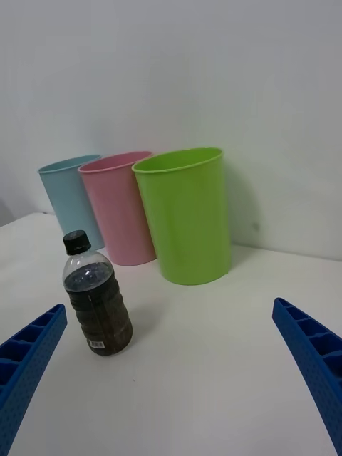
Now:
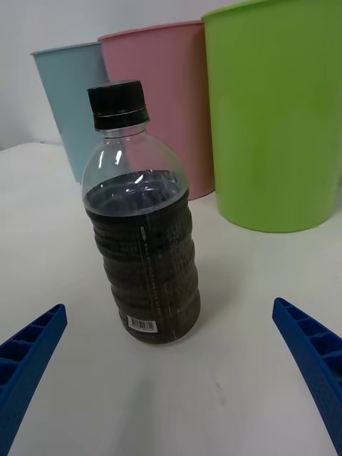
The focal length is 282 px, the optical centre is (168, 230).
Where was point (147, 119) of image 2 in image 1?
[90, 247]
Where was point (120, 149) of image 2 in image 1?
[78, 260]
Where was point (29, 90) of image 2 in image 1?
[35, 176]
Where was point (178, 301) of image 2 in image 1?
[113, 330]
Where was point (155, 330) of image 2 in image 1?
[103, 347]
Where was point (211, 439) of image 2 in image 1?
[124, 396]
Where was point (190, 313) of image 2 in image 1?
[123, 337]
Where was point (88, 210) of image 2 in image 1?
[65, 289]
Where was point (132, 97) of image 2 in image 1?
[81, 241]
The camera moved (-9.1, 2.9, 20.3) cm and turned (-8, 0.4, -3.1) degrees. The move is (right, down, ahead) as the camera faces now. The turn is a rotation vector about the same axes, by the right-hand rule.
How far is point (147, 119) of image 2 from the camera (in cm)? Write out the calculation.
Match in image 1: (90, 247)
Lens distortion: small
With the camera's turn undone = (90, 247) rotated by (8, -0.4, 3.1) degrees = (88, 203)
Disparity in y = 203 − 119 = 84 px
Pixels from centre = 203 − 230 = -27 px
Depth = (focal length × move down − pixels from centre × move ahead) / disparity = (282 × 2.9 − (-27) × 20.3) / 84 = (817.8 − (-548.1)) / 84 = 1365.9 / 84 = 16.3 cm
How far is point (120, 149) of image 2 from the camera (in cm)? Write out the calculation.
Match in image 1: (78, 260)
Lens distortion: small
With the camera's turn undone = (78, 260) rotated by (8, -0.4, 3.1) degrees = (76, 216)
Disparity in y = 216 − 149 = 67 px
Pixels from centre = 216 − 230 = -14 px
Depth = (focal length × move down − pixels from centre × move ahead) / disparity = (282 × 2.9 − (-14) × 20.3) / 67 = (817.8 − (-284.2)) / 67 = 1102 / 67 = 16.4 cm
